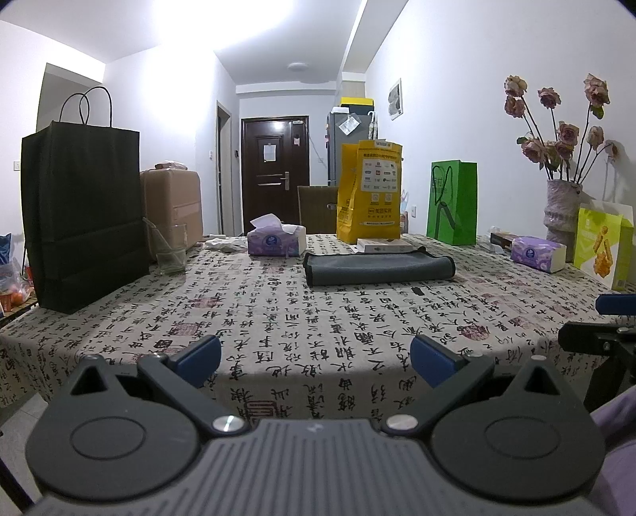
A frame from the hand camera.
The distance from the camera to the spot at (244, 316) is 40.5 cm.
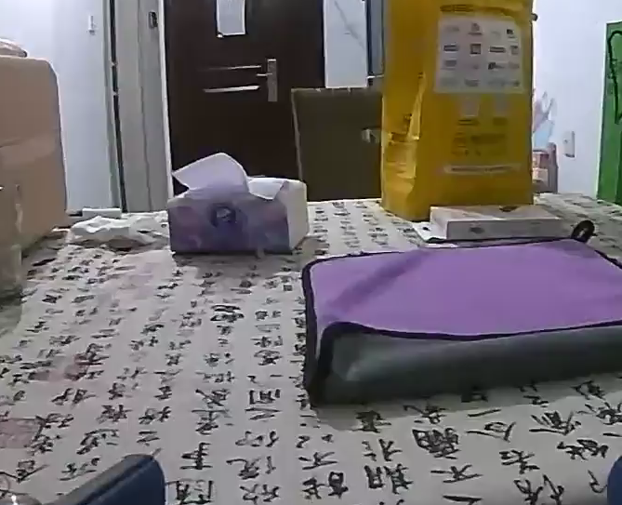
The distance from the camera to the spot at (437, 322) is 48.0 cm.
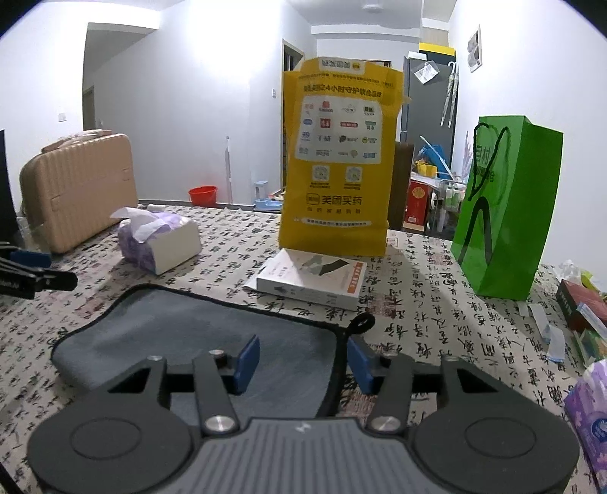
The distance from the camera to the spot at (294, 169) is 39.0 cm.
